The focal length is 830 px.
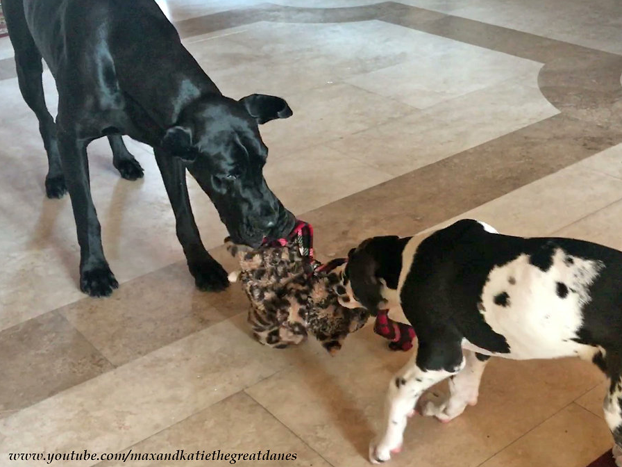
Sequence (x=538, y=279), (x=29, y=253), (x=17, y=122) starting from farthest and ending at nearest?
(x=17, y=122)
(x=29, y=253)
(x=538, y=279)

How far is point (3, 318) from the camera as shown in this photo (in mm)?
2793

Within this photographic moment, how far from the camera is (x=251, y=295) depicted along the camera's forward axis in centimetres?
238

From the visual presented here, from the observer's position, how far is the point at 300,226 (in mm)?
2434

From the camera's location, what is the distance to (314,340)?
253 cm

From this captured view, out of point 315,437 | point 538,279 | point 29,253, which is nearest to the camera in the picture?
point 538,279

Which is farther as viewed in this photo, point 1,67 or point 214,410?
point 1,67

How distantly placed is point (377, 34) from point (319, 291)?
372 centimetres

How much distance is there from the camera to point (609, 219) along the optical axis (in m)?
3.07

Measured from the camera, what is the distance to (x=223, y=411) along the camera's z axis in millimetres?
2258

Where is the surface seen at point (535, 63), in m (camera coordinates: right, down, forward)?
(1.33, -1.01, 4.87)

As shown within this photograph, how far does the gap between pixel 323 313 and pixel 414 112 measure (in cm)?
218

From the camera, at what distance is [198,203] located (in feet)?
11.5

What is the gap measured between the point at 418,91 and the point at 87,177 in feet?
7.37

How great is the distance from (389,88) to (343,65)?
561 millimetres

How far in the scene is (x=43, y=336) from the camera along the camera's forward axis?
2.68m

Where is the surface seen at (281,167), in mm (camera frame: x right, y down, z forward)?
(-132, -296, 3754)

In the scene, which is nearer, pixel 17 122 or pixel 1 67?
pixel 17 122

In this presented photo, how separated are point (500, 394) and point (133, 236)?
165 centimetres

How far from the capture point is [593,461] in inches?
77.4

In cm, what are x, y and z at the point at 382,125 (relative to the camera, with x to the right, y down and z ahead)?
(36, -54, 414)

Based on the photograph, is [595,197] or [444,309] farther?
[595,197]

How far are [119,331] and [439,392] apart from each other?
1.05 m
